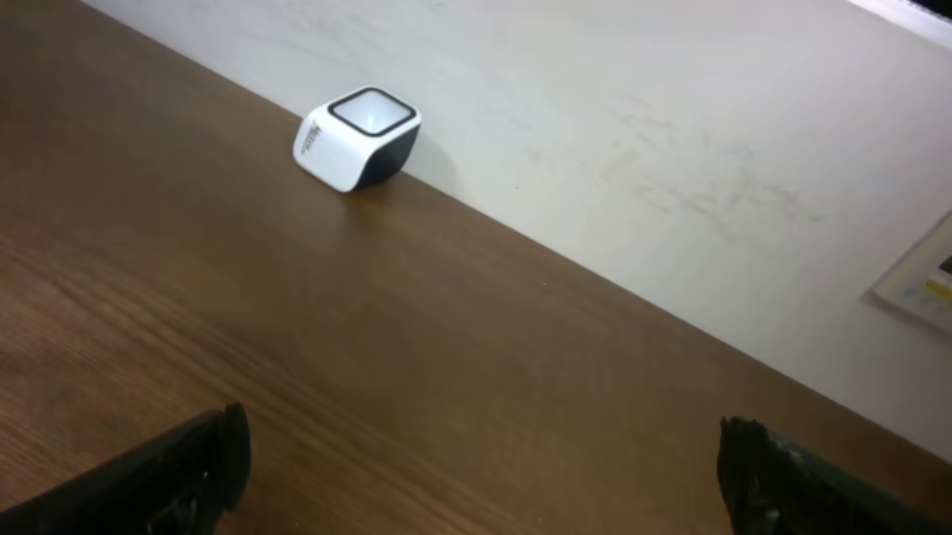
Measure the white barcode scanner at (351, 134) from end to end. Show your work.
Real span ≈ 12.3 cm
Opposite edges: (314, 111), (403, 166)
Apparent span = √((403 - 314)² + (166 - 111)²) = 105 px
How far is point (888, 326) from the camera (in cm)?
58.2
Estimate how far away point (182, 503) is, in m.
0.08
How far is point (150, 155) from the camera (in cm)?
43.5
